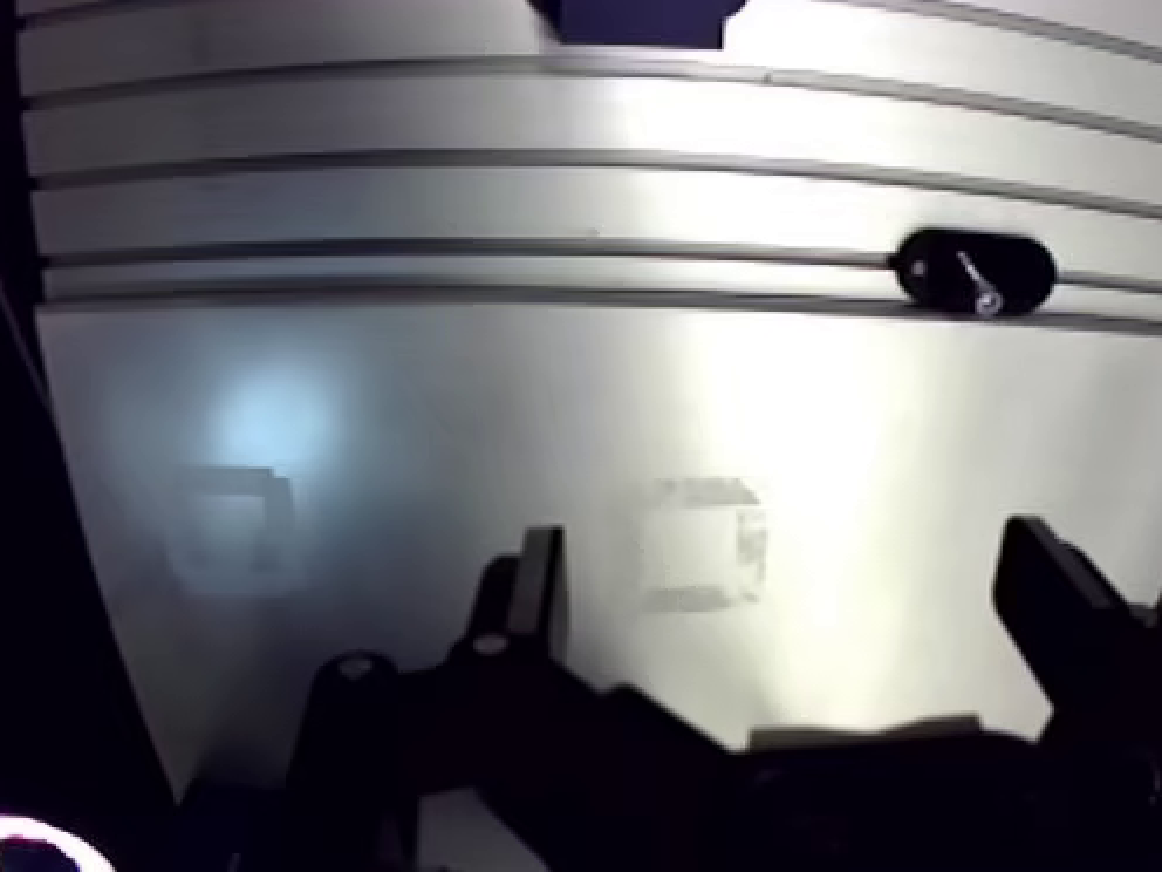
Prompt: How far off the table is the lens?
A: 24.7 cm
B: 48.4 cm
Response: B

